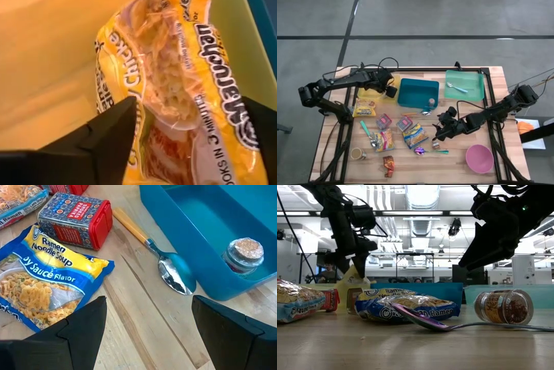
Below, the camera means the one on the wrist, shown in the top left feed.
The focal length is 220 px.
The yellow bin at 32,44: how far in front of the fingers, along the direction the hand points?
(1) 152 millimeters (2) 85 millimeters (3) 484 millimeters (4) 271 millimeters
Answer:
2
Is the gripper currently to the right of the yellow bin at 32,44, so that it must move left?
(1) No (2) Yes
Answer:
2
